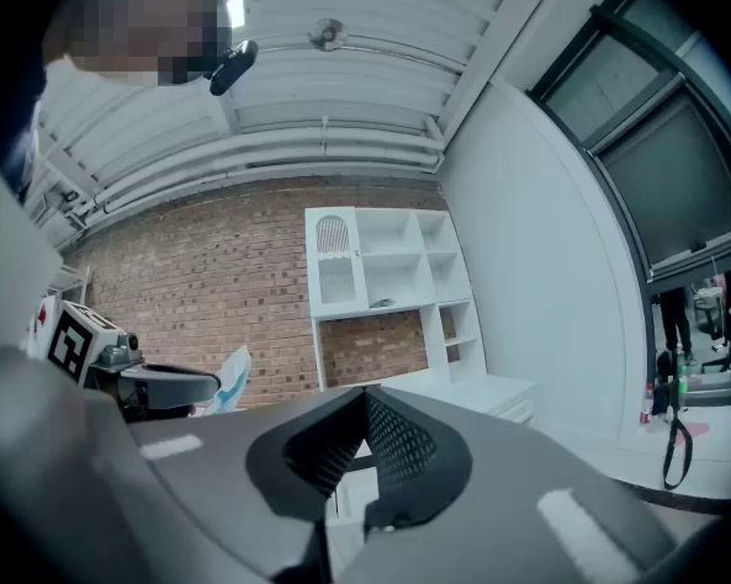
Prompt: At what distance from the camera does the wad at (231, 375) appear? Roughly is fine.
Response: approx. 0.15 metres

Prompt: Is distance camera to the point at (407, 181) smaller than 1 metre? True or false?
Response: false

